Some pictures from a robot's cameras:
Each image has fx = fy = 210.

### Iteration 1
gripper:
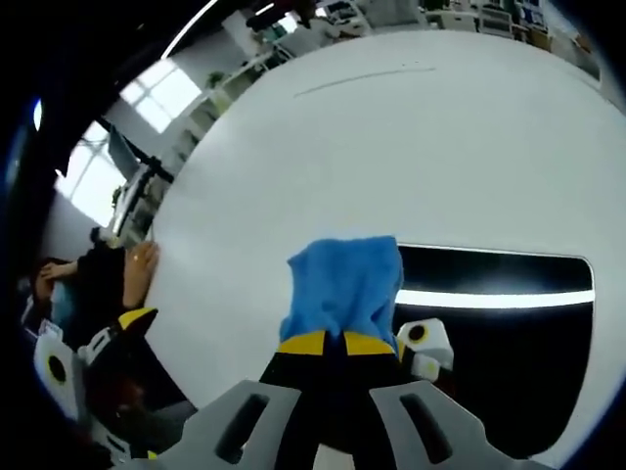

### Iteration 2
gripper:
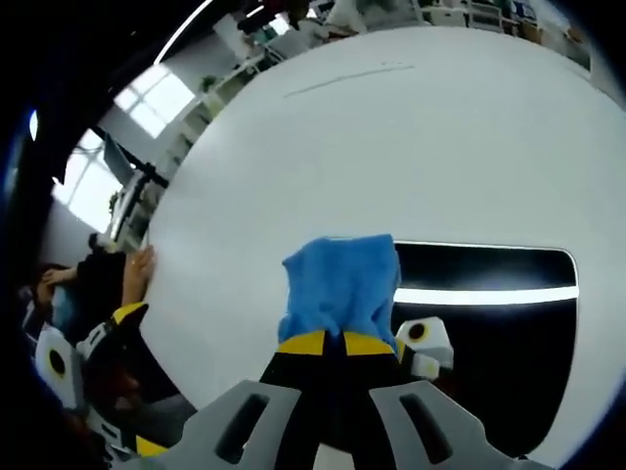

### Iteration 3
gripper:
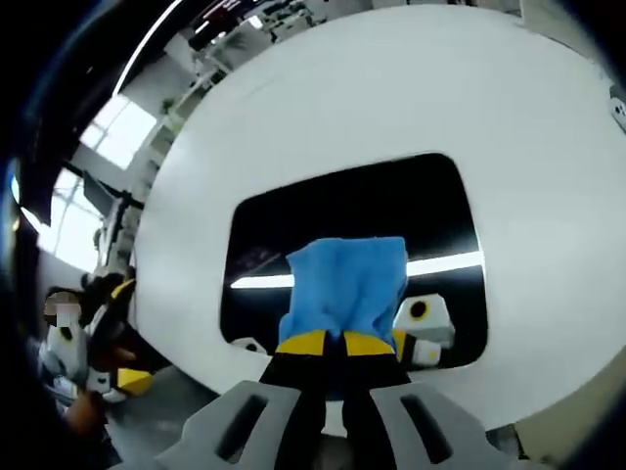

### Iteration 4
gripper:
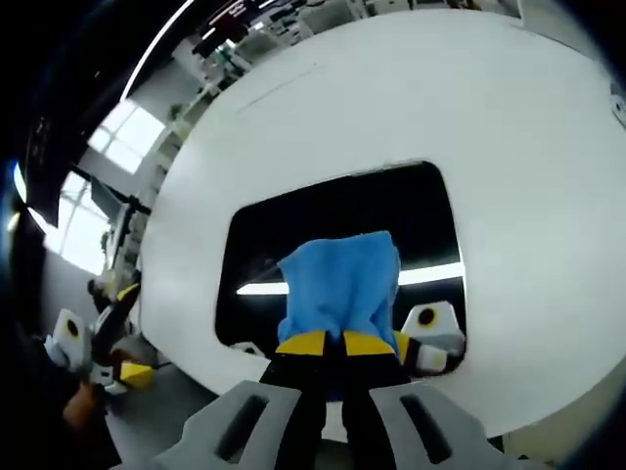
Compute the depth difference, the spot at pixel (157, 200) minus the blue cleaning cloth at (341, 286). 500 millimeters.
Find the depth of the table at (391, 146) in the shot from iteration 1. 198 millimeters.
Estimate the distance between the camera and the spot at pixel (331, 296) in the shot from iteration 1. 109 millimeters.
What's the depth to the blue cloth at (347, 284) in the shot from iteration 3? 112 millimeters.
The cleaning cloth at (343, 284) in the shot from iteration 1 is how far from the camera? 112 millimeters.
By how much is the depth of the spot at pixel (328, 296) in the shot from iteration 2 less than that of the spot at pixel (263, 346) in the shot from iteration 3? 45 millimeters.
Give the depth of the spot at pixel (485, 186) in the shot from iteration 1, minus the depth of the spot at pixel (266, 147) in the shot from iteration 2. -172 millimeters.
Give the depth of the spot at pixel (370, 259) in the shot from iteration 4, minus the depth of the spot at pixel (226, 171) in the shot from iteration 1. -230 millimeters.
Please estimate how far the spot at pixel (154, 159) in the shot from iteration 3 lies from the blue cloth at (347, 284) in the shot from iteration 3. 4956 millimeters.
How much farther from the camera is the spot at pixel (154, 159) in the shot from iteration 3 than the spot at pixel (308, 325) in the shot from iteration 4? 2947 millimeters.
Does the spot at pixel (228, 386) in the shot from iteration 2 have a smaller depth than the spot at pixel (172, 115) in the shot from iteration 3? Yes.
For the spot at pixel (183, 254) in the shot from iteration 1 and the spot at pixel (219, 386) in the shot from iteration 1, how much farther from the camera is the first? 135 millimeters.
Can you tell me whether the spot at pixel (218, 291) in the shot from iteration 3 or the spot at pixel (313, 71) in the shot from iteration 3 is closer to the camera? The spot at pixel (218, 291) in the shot from iteration 3.
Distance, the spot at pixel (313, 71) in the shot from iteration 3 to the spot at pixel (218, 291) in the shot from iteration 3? 409 millimeters.
